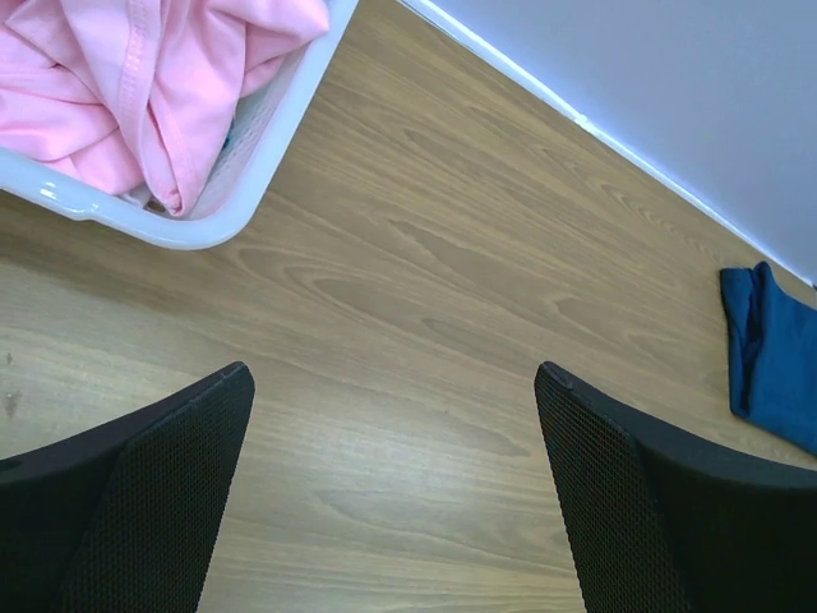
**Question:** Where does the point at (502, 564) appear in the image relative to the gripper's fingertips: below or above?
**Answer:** Below.

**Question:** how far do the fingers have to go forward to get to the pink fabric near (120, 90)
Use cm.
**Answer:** 17

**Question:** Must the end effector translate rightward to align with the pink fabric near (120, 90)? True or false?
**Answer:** False.

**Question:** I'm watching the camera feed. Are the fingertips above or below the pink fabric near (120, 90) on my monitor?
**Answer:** Below.

